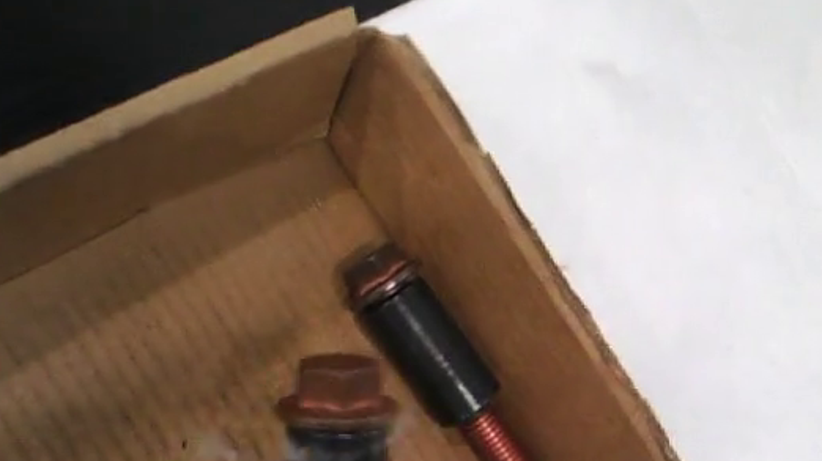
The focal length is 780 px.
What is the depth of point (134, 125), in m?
0.145
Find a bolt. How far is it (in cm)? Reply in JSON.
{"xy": [397, 307], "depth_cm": 17.9}
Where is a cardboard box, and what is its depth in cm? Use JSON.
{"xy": [87, 318], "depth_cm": 17.2}
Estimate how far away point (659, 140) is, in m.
0.235
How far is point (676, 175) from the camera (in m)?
0.235
